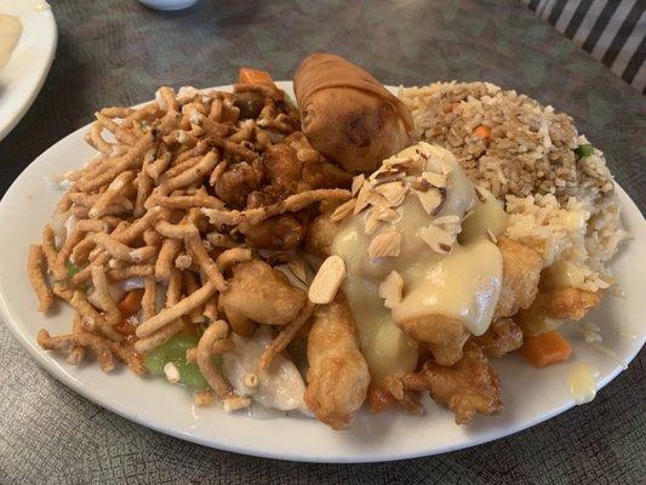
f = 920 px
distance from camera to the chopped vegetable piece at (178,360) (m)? That's 0.374 m.
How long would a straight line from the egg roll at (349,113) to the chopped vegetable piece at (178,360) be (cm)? About 12.9 cm.
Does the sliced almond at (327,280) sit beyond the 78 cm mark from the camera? nope
